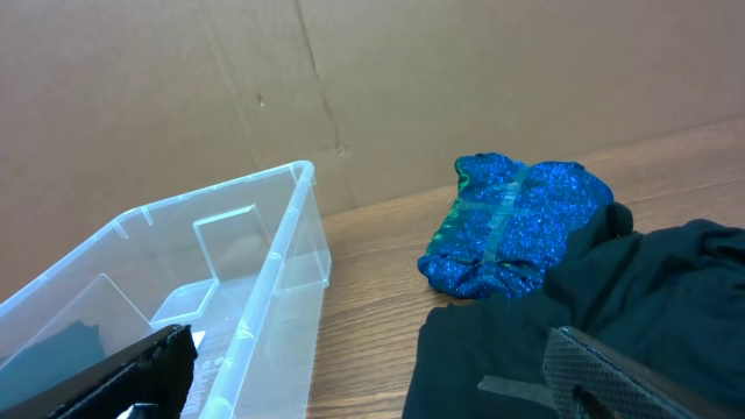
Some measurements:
Operator: From the jaws, how far left or right is the sparkly blue garment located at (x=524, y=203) (meters)?
Robot: right by 0.166 metres
Operator: In gripper-forward terms, how far away is the sparkly blue garment from the tips (meters)?
Robot: 0.302 metres
